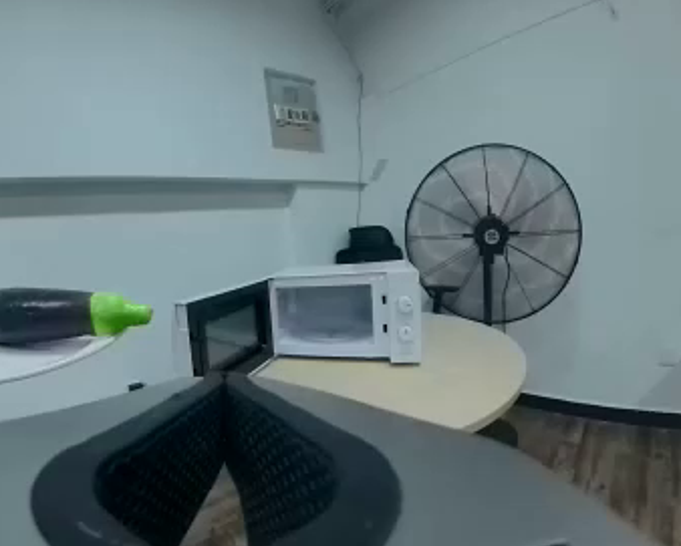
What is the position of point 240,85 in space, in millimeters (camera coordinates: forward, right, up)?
(1526, -526, 1113)

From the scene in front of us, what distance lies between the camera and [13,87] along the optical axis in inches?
24.79

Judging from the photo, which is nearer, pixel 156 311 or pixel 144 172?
pixel 144 172

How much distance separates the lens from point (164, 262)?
54.20 inches

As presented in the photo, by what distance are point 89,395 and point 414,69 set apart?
2.876 metres

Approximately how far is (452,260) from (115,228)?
1.653 meters

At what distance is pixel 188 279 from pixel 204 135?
0.789 m

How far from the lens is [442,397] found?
697mm

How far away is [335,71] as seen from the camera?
2151 mm

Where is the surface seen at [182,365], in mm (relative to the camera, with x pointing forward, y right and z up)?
(574, -314, -207)

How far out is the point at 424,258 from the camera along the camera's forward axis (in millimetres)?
1593

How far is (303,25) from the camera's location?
1.920m

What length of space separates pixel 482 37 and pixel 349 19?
119.3 cm

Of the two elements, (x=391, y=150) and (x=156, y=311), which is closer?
(x=156, y=311)

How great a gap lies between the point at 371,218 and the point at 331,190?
0.419 meters

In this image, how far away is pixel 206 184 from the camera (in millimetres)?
1529

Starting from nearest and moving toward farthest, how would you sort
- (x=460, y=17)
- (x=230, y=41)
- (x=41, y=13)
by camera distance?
(x=41, y=13)
(x=230, y=41)
(x=460, y=17)

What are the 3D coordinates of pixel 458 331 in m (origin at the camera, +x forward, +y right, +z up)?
(1.127, 0.416, -0.205)

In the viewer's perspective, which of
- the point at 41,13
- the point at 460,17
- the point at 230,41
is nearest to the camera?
the point at 41,13

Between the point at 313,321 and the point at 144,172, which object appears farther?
the point at 144,172

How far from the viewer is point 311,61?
1.963 metres

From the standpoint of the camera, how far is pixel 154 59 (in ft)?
3.669

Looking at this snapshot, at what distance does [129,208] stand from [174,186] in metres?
0.277
